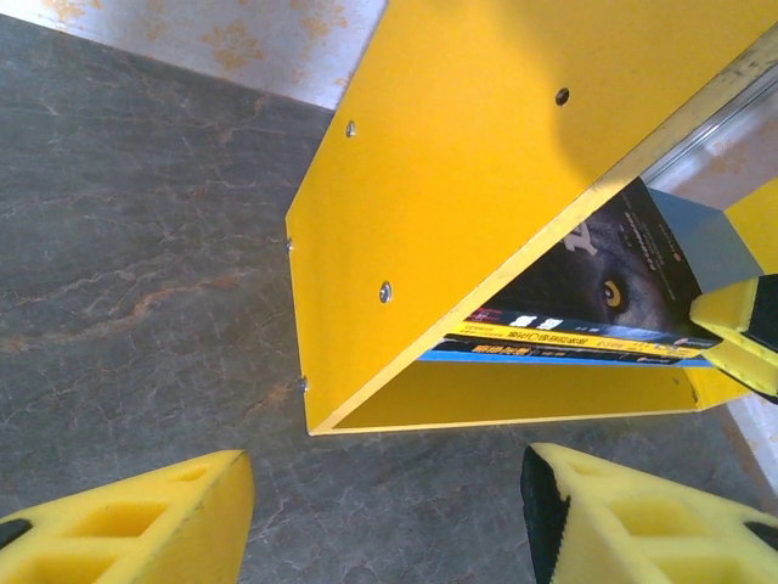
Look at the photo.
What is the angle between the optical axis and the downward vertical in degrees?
44°
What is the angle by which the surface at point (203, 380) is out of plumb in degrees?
90°
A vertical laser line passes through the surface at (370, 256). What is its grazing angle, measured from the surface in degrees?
1°
